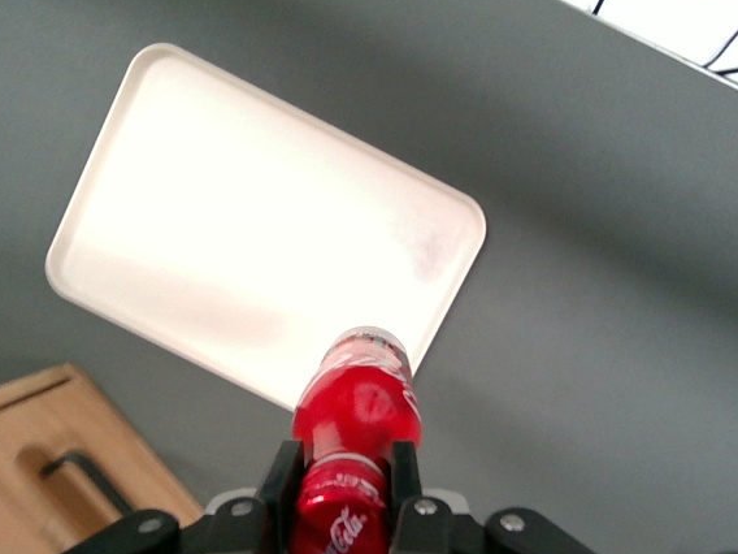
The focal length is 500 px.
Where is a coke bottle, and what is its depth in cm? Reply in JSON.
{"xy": [357, 406], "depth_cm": 17.0}
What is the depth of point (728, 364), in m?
0.512
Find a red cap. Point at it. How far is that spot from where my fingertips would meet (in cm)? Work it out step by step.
Where the fingertips would meet: pixel (340, 469), depth ≈ 15.5 cm
Red cap: pixel (341, 537), depth ≈ 12.1 cm
Ahead = object depth − fingertip depth = 12.1 − 15.5 = -3.4 cm
Right of the fingertips ≈ 0.2 cm
Down from the fingertips ≈ 0.5 cm
Total distance = √(ahead² + right² + down²) = √((-3.4)² + 0.2² + 0.5²) = 3.4 cm
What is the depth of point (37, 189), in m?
0.496
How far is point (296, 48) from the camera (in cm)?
48.2
